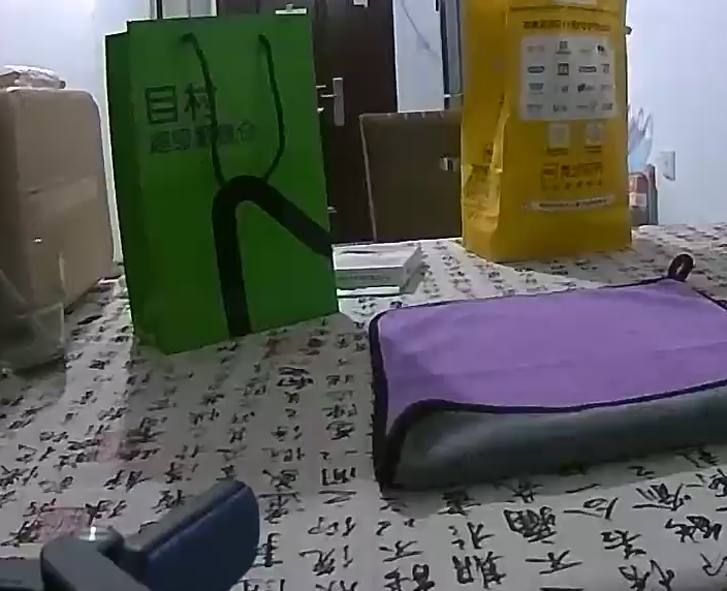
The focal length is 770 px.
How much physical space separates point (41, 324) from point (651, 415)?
495 millimetres

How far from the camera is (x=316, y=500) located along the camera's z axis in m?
0.369

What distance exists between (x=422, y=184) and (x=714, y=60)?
2.950 ft

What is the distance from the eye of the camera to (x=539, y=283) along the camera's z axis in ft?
2.482

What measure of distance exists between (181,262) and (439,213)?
100.2cm

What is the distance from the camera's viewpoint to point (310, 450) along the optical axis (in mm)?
429

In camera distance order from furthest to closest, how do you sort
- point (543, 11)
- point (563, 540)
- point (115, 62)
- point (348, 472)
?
point (543, 11) → point (115, 62) → point (348, 472) → point (563, 540)

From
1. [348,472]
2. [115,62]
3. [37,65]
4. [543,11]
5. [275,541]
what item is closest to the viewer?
[275,541]

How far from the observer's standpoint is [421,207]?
1573 mm

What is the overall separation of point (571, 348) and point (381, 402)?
15.0cm

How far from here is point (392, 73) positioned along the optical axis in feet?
16.258

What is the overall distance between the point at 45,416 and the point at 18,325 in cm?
14.7

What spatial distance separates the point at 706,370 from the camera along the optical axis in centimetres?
46.6

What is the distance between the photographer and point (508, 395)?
468 mm

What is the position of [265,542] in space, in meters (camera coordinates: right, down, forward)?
(-0.047, 0.110, 0.335)

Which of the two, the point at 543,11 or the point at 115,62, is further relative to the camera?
the point at 543,11

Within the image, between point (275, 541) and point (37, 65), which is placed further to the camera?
point (37, 65)

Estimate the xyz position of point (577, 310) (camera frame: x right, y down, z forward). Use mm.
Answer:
(179, 13, 631)

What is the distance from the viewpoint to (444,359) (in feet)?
1.781

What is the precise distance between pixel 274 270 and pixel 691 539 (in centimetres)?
45.9

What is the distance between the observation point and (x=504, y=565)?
0.976 feet

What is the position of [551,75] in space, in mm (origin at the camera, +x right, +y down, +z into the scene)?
(199, -239, 796)

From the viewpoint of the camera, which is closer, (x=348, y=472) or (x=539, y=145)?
(x=348, y=472)
